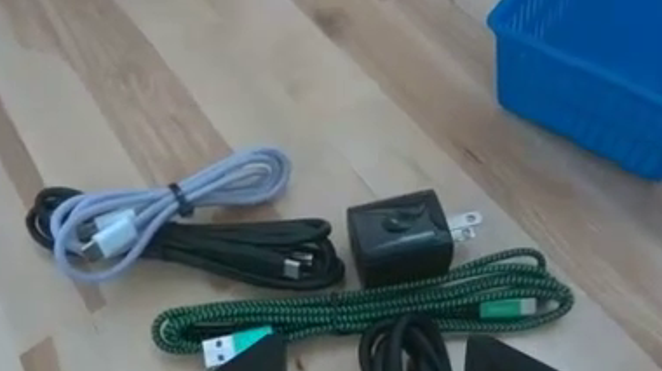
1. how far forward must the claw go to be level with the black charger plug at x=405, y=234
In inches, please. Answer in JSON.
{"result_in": 5.0}
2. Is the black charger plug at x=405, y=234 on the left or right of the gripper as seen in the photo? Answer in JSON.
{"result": "right"}
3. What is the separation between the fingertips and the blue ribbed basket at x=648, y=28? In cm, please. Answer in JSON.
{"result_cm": 31.1}
